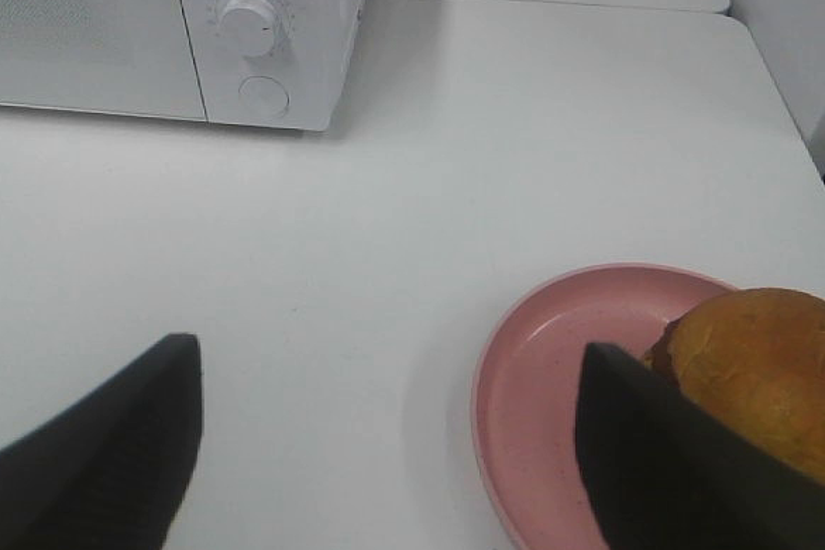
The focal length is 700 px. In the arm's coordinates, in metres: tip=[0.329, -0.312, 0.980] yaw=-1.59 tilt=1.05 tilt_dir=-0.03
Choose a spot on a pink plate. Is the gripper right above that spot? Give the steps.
Pink plate: pixel (608, 303)
Going straight down, the gripper lands: below the image
Gap right in the image ≈ 0.134 m
Gap up in the image ≈ 0.177 m
Image right, in the arm's axes = (cos(yaw), sin(yaw)) = (cos(-1.59), sin(-1.59)) = (-0.019, -1.000)
Image up, in the arm's axes = (-sin(yaw), cos(yaw)) = (1.000, -0.019)
Move = gap right * image right + gap up * image up = 0.134 * (-0.019, -1.000) + 0.177 * (1.000, -0.019) = (0.174, -0.137) m
New position = tip + move = (0.329, -0.312) + (0.174, -0.137) = (0.503, -0.449) m
Length of the move = sqrt(0.174^2 + (-0.137)^2) = 0.221 m
Lined up (within 0.02 m)? 0.221 >= 0.02, so no
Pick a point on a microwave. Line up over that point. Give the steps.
Microwave: pixel (175, 4)
Going straight down, the gripper lands: below the image
Gap right in the image ≈ -0.139 m
Gap up in the image ≈ 0.350 m
Image right, in the arm's axes = (cos(yaw), sin(yaw)) = (cos(-1.59), sin(-1.59)) = (-0.019, -1.000)
Image up, in the arm's axes = (-sin(yaw), cos(yaw)) = (1.000, -0.019)
Move = gap right * image right + gap up * image up = -0.139 * (-0.019, -1.000) + 0.350 * (1.000, -0.019) = (0.353, 0.132) m
New position = tip + move = (0.329, -0.312) + (0.353, 0.132) = (0.682, -0.180) m
Length of the move = sqrt(0.353^2 + 0.132^2) = 0.377 m
Lined up already (within 0.02 m)? 0.377 >= 0.02, so no
